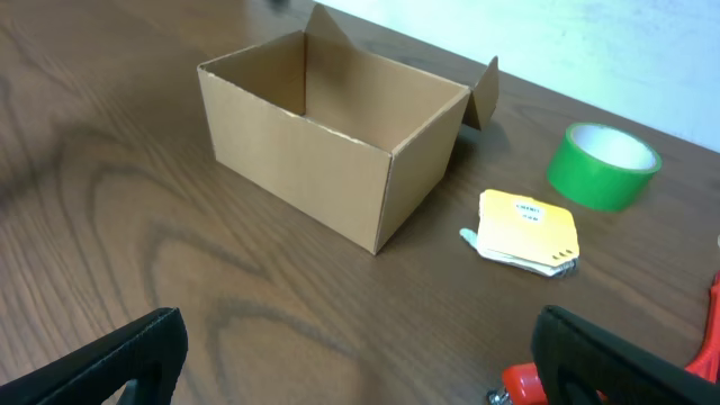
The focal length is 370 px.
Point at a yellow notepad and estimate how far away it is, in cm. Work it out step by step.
Location: (525, 237)
Opposite edges: (480, 219), (578, 249)
Size in the image = √((578 - 480)² + (249 - 219)²) = 102 px
Actual size ≈ 8.0 cm
Distance = focal length × actual size / size in the image = 370 × 8.0 / 102 = 29.0 cm
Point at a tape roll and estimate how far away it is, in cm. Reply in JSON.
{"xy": [605, 163], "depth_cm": 33.6}
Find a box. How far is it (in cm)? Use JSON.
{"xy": [333, 119], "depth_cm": 43.2}
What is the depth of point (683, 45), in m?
0.446
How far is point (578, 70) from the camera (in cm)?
53.4
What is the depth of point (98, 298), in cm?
24.9
